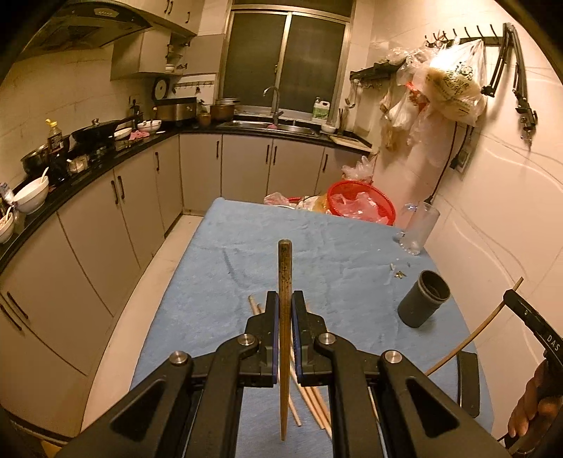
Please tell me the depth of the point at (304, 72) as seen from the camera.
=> ~154.7 centimetres
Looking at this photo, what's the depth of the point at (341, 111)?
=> ~163.7 centimetres
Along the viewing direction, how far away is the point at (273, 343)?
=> ~7.8 centimetres
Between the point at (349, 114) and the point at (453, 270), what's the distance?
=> ~164.3 centimetres
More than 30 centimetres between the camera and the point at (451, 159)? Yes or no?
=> yes
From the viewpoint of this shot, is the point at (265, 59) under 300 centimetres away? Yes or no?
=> yes
